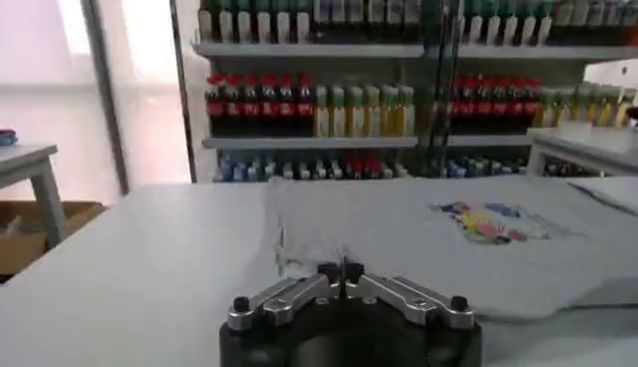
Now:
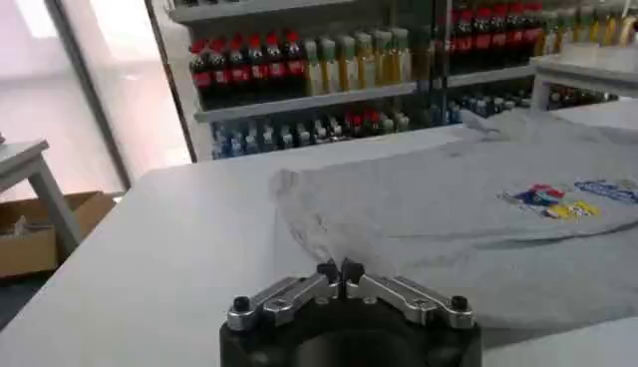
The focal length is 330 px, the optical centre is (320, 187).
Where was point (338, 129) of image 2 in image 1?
[338, 172]
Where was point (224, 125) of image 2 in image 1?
[230, 155]
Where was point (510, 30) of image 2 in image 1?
[511, 101]
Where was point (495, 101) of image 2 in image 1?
[493, 165]
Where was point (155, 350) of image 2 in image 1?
[102, 351]
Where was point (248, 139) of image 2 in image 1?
[250, 170]
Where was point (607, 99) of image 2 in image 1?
[603, 176]
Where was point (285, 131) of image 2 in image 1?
[287, 167]
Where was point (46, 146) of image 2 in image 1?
[55, 150]
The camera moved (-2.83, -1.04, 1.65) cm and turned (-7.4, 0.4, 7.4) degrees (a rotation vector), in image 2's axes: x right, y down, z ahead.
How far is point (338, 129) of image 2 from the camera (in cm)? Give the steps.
In image 1: (338, 172)
Lens distortion: small
Corrected for the turn = (338, 172) rotated by (7.4, -0.4, -7.4) degrees = (331, 127)
Shift in x = 331 - 338 = -7 px, too small to triangulate
Estimated depth ~ 137.8 cm
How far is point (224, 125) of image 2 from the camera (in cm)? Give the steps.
In image 1: (230, 155)
Lens distortion: small
Corrected for the turn = (230, 155) rotated by (7.4, -0.4, -7.4) degrees = (220, 124)
Shift in x = 220 - 224 = -4 px, too small to triangulate
Estimated depth ~ 153.4 cm
